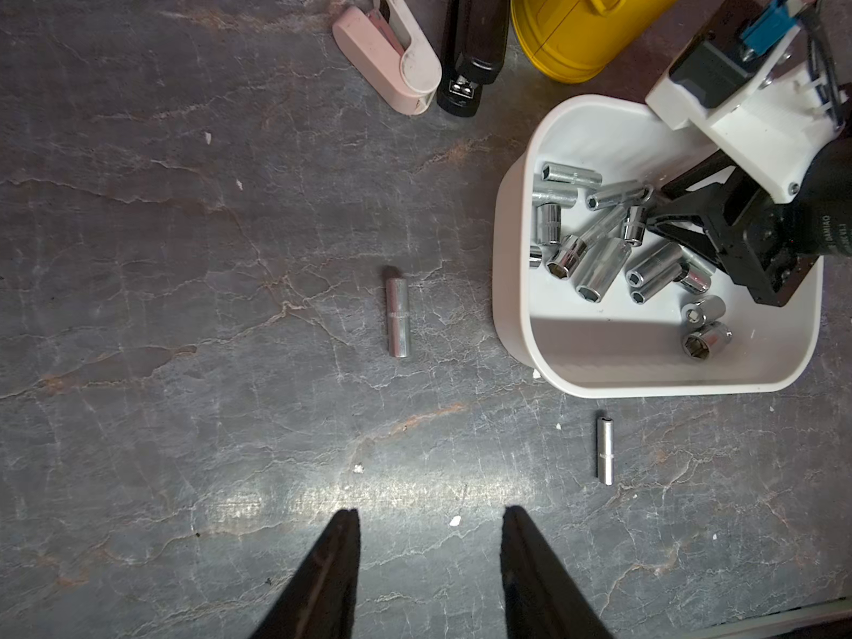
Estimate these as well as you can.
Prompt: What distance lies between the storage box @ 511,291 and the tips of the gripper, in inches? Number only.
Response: 5.6

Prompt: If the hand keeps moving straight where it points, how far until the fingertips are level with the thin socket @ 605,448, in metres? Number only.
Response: 0.148

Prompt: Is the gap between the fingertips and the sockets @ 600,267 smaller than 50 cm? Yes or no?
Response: Yes.

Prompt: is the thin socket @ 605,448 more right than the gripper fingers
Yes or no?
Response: Yes.

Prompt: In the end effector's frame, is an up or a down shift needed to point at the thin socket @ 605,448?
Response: down

